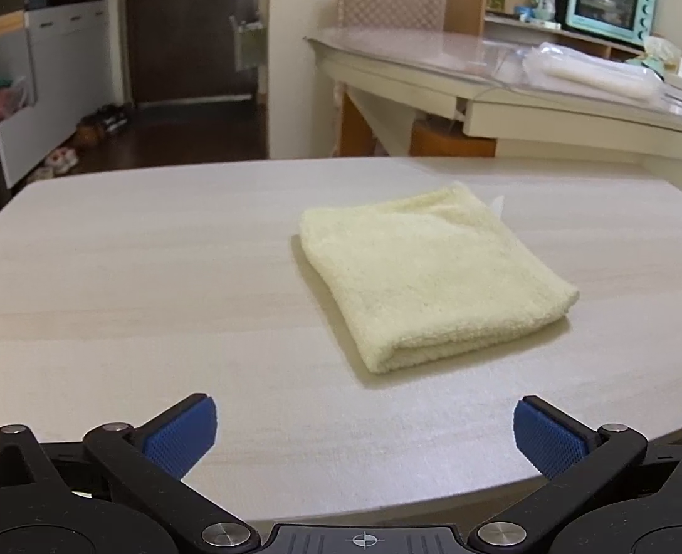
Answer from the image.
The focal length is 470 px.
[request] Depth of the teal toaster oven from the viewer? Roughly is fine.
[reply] ~148 centimetres.
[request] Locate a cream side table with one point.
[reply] (551,110)
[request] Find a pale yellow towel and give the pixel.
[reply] (432,276)
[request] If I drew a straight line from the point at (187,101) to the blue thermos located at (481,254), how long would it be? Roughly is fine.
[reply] This photo doesn't show any blue thermos.
